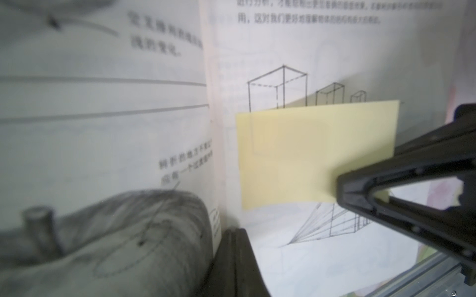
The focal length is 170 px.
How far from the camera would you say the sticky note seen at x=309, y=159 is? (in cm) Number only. 9.3
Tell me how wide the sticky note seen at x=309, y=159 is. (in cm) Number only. 5.6
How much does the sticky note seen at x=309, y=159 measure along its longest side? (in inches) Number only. 3.5
